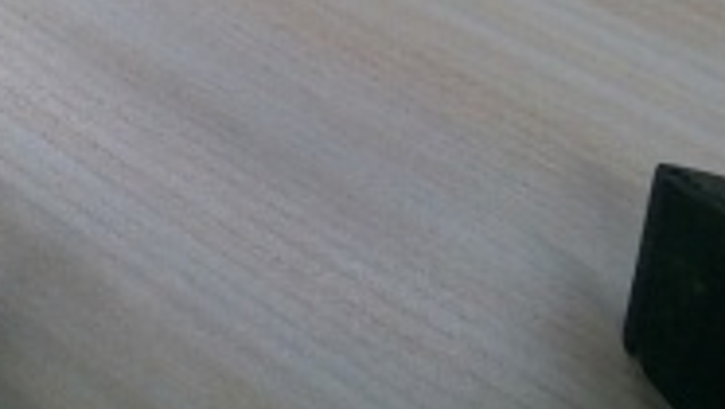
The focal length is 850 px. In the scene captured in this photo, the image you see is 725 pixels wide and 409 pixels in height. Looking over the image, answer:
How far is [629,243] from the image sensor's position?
0.389 feet

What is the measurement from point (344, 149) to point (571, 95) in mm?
34

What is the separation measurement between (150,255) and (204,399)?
0.063 feet

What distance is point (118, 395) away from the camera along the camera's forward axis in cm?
9.8

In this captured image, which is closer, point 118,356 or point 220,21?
point 118,356

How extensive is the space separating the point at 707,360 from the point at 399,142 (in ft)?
0.155

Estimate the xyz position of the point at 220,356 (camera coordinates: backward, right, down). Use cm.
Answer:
(-10.2, -1.7, 1.8)

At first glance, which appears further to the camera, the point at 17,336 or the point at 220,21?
the point at 220,21

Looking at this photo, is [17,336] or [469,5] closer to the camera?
[17,336]

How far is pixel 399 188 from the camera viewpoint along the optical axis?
11.5 centimetres

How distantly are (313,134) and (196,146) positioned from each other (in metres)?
0.016

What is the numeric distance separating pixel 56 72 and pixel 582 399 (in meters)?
0.080

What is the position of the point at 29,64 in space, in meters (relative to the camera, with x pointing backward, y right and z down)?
(-0.113, -0.047, -0.020)

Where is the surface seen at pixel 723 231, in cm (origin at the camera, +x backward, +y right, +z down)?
(-8.4, 3.2, 0.2)

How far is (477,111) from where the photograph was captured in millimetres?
122

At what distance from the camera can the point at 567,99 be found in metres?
0.125

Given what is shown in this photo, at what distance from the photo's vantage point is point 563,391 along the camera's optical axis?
0.356 ft

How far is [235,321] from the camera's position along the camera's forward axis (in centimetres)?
10.4

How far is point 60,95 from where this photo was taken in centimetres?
11.2

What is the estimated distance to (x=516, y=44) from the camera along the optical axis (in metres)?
0.128

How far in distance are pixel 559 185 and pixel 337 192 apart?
0.098ft
